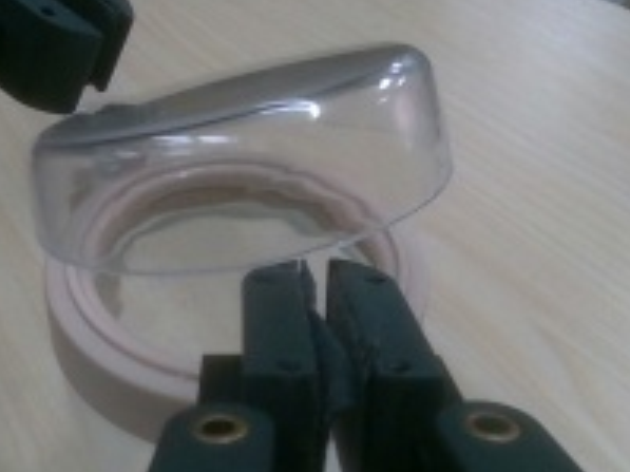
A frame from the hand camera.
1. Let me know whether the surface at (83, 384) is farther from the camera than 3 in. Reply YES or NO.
YES
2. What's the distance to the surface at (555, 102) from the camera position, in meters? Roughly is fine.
0.42 m
